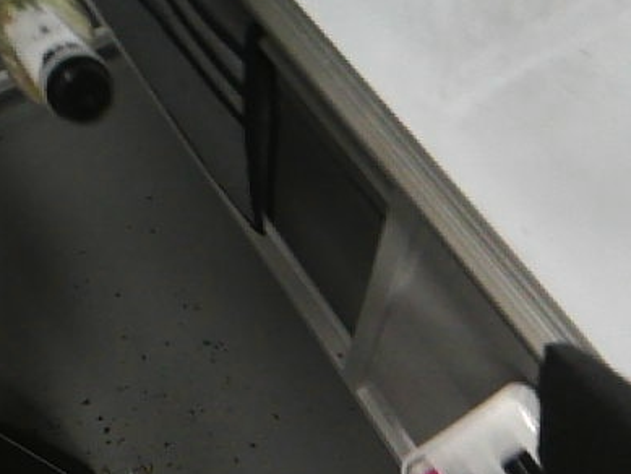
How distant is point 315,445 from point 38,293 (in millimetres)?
462

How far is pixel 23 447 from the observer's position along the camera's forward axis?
933 millimetres

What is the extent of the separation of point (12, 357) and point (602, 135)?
3.318 feet

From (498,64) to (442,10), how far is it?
0.032m

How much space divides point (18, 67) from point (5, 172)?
115.2 cm

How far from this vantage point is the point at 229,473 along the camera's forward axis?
105.3cm

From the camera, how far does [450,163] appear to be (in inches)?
12.35

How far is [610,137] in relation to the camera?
0.905ft

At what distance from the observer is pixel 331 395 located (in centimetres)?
110.8

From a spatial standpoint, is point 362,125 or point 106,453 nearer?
point 362,125

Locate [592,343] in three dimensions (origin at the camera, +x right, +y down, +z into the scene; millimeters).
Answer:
(96, 36, 287)

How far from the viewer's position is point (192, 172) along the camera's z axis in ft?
4.122

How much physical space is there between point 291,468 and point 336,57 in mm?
814

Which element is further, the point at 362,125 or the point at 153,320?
the point at 153,320

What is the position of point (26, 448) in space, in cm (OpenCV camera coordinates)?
(-34.1, 24.9, 93.8)

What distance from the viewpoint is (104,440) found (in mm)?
1067

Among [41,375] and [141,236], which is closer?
[41,375]

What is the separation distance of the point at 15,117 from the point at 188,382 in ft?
1.795

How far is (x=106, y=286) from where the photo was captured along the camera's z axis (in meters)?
1.172

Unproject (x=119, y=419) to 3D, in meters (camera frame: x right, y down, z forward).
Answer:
(-0.267, 0.247, 1.082)

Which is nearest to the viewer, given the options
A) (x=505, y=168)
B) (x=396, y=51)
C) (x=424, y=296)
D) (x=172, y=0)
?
(x=505, y=168)

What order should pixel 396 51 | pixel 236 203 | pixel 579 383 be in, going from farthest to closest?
pixel 236 203 → pixel 396 51 → pixel 579 383

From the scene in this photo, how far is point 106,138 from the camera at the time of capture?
128.2 cm
